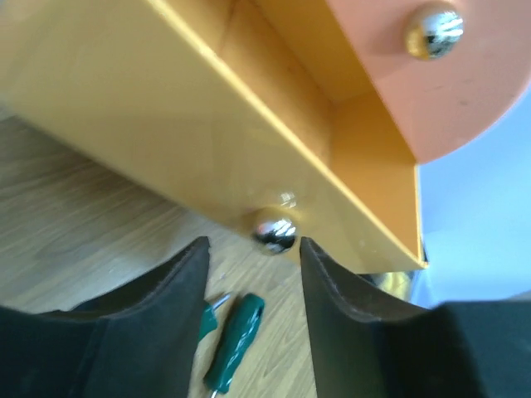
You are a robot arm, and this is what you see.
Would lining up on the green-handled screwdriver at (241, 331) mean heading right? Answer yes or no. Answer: no
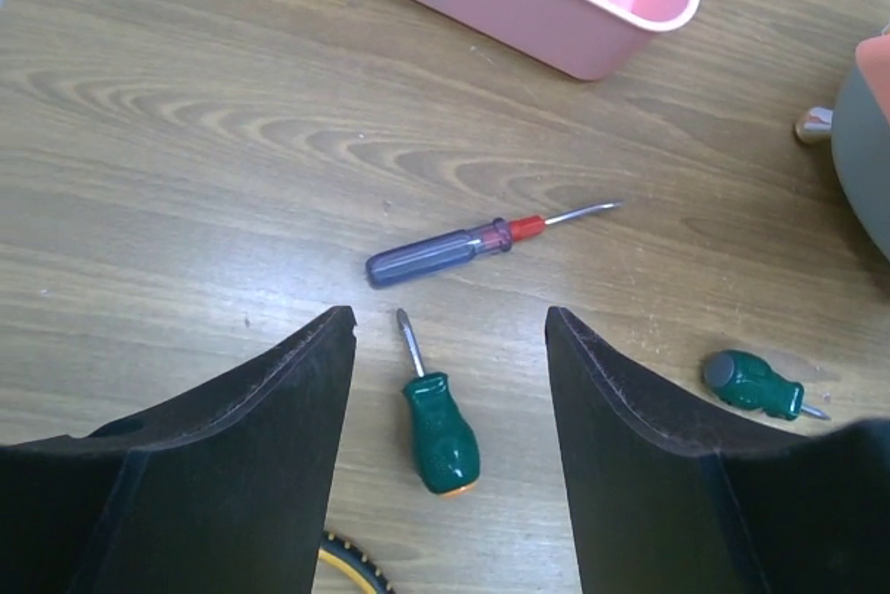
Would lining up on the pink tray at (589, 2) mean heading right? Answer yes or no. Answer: yes
